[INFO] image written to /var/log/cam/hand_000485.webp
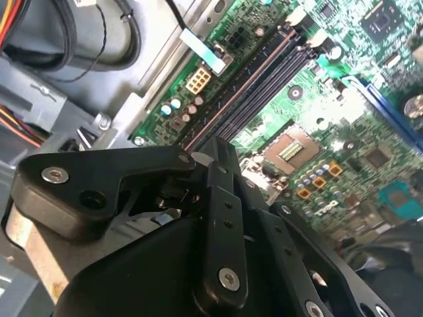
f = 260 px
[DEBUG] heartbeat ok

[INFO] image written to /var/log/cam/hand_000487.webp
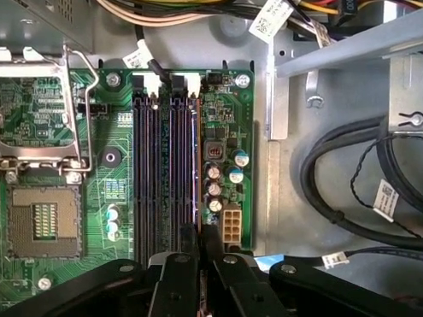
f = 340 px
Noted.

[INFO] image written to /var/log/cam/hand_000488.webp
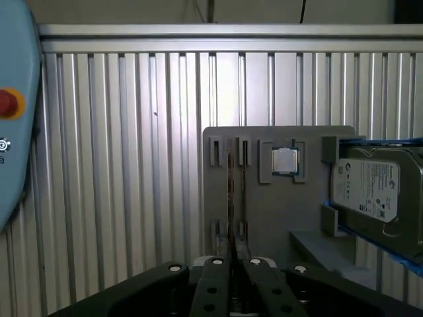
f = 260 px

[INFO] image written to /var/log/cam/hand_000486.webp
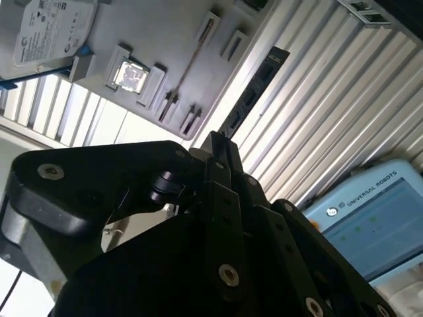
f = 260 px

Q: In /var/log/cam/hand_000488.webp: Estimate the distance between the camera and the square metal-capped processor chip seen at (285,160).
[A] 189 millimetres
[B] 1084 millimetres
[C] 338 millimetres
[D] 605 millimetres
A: [C]
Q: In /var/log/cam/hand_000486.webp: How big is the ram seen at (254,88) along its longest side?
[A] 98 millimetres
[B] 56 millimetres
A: [B]
